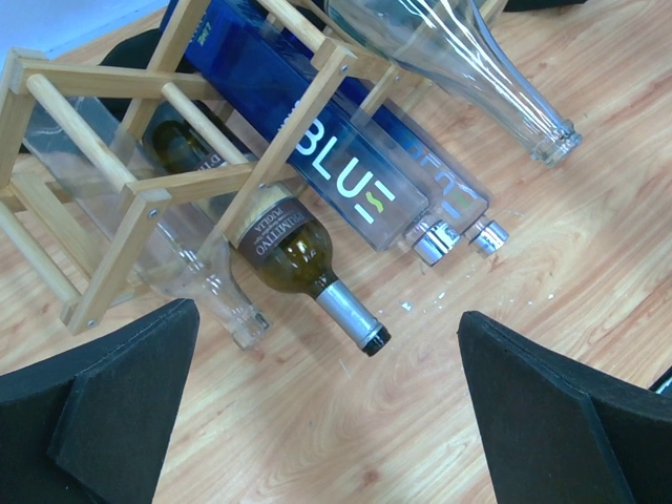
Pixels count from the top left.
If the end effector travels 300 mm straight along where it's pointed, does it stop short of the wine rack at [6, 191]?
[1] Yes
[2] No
2
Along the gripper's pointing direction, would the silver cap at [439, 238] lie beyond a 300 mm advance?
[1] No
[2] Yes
1
